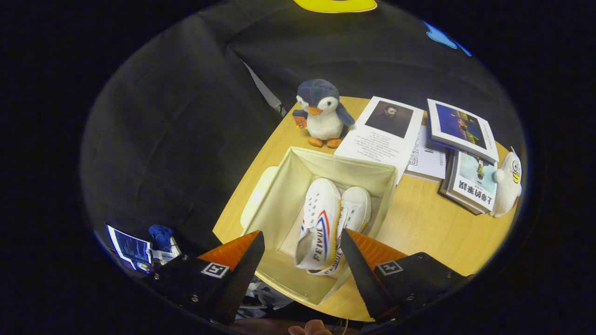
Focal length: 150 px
Q: Which has the larger distance to the camera, the surface at (x=350, y=108) or the cream fabric storage box at pixel (x=321, y=164)?
A: the cream fabric storage box at pixel (x=321, y=164)
B: the surface at (x=350, y=108)
A: B
Q: How far is the surface at (x=282, y=178) from me, looking through this camera?
A: 28.9 cm
B: 61.9 cm
C: 42.3 cm
D: 90.5 cm
A: A
Q: Quick one: depth of the plush penguin at pixel (x=322, y=113)?
A: 23.3 cm
B: 34.0 cm
A: B
Q: How far does the surface at (x=423, y=239) lie from the point of view of this shot?
A: 35.4 cm
B: 23.4 cm
A: B
